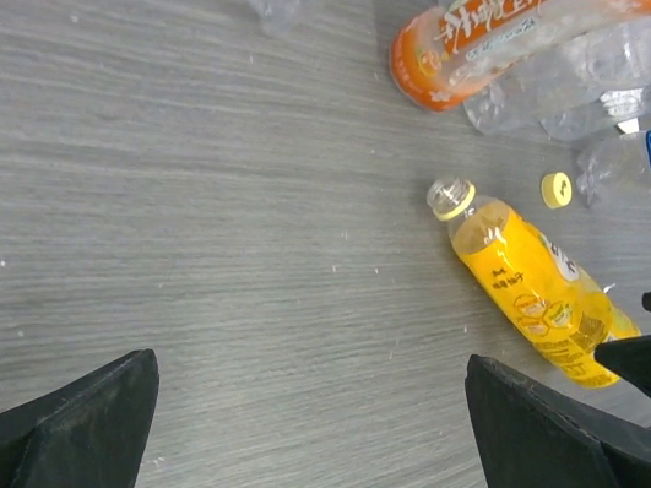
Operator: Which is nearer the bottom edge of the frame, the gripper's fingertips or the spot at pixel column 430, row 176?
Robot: The gripper's fingertips.
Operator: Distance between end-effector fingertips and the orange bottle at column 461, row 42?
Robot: 244 mm.
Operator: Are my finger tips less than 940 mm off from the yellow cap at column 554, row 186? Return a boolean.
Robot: True
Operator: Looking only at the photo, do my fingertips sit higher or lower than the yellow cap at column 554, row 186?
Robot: Lower.
